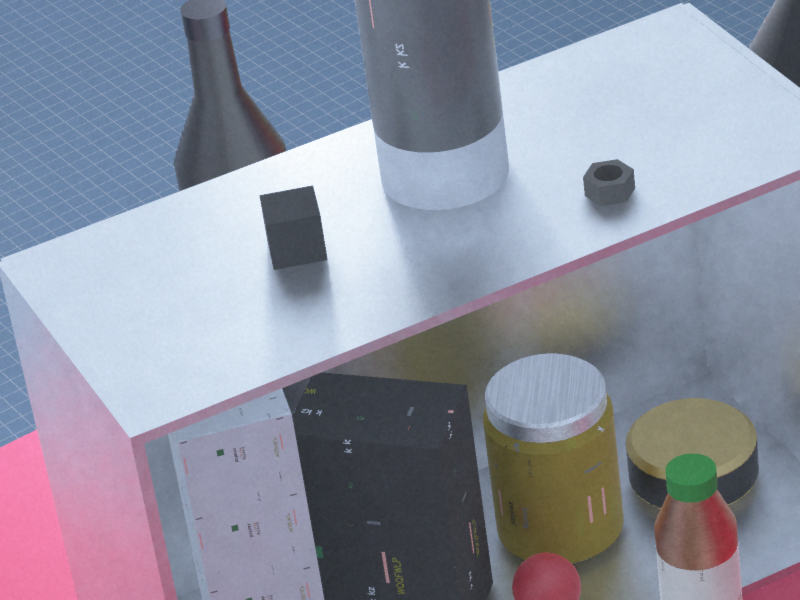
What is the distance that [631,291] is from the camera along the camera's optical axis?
203.4 cm

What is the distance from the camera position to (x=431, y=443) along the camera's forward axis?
1.818 m

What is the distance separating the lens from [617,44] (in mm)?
1908

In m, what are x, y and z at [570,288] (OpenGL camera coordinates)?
(0.111, 0.007, -2.008)

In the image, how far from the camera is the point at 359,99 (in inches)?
163.88

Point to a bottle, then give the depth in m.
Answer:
(696,535), 1.813 m

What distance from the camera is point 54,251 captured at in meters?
1.795

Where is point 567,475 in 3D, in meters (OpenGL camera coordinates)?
(0.104, -0.109, -1.912)

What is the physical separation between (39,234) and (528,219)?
7.507 ft

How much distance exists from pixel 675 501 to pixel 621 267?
24.9 cm

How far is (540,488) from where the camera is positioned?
1918mm

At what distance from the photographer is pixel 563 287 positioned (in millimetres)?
2004

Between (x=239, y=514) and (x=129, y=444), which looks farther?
(x=239, y=514)

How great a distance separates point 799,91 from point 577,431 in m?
0.250

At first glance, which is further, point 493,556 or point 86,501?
point 493,556

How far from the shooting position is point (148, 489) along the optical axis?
1664 millimetres

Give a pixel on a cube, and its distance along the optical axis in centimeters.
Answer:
(293, 227), 173.9 centimeters

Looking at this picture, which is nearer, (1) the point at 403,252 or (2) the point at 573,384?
(1) the point at 403,252

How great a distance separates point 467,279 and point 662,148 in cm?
16.3
